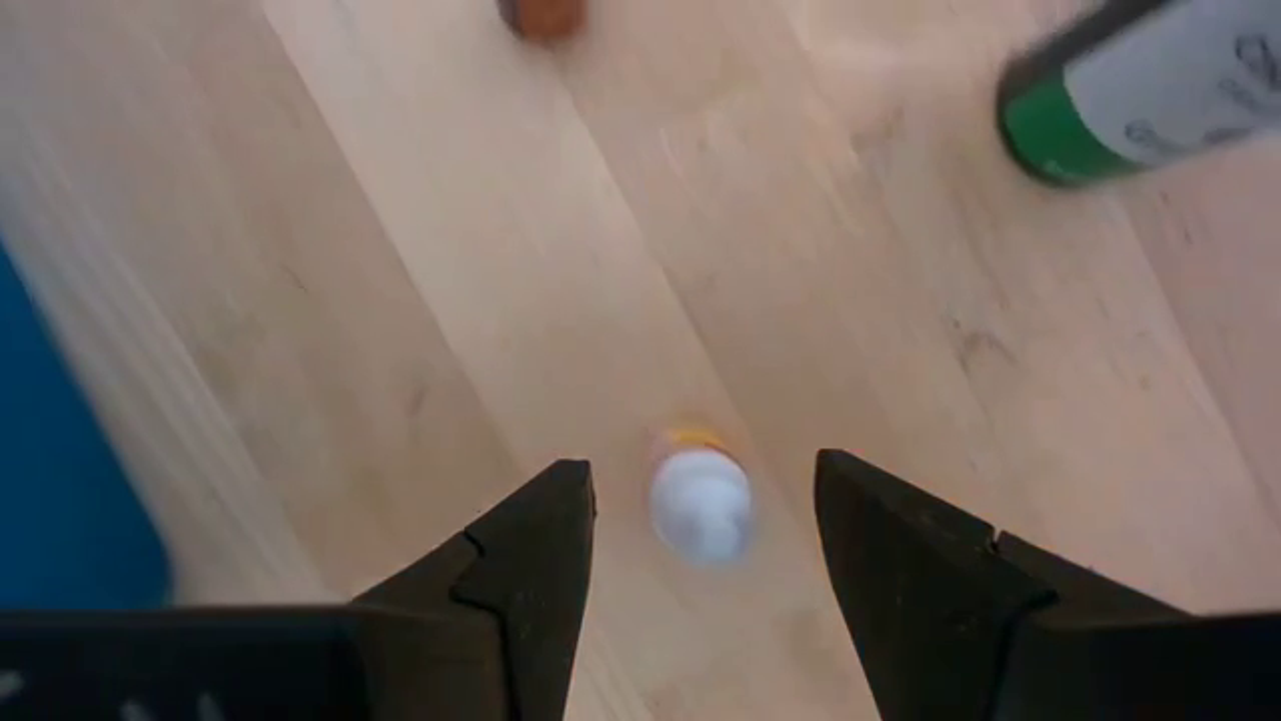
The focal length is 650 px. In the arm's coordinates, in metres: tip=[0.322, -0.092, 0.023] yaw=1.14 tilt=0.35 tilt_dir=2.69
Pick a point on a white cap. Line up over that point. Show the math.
White cap: pixel (701, 493)
Where the gripper would land: (705, 474)
Error right in the picture: about -0.001 m
Error up in the picture: about -0.002 m
Picture right, in the arm's axes = (cos(yaw), sin(yaw)) = (cos(1.14), sin(1.14)) = (0.418, 0.909)
Picture up, in the arm's axes = (-sin(yaw), cos(yaw)) = (-0.909, 0.418)
Move = error right * picture right + error up * picture up = -0.001 * (0.418, 0.909) + (-0.002) * (-0.909, 0.418) = (0.001, -0.002) m
Goal = tip + move = (0.322, -0.092) + (0.001, -0.002) = (0.323, -0.094) m
Distance to move = sqrt(0.001^2 + (-0.002)^2) = 0.002 m
Lined up before the move (within 0.02 m)? 0.002 < 0.02, so yes
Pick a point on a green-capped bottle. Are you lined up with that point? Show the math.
Green-capped bottle: pixel (1149, 87)
Where the gripper would land: (705, 474)
Error right in the picture: about 0.070 m
Error up in the picture: about 0.062 m
Picture right, in the arm's axes = (cos(yaw), sin(yaw)) = (cos(1.14), sin(1.14)) = (0.418, 0.909)
Picture up, in the arm's axes = (-sin(yaw), cos(yaw)) = (-0.909, 0.418)
Move = error right * picture right + error up * picture up = 0.070 * (0.418, 0.909) + 0.062 * (-0.909, 0.418) = (-0.027, 0.090) m
Goal = tip + move = (0.322, -0.092) + (-0.027, 0.090) = (0.295, -0.002) m
Distance to move = sqrt((-0.027)^2 + 0.090^2) = 0.094 m
Lined up (within 0.02 m)? 0.094 >= 0.02, so no
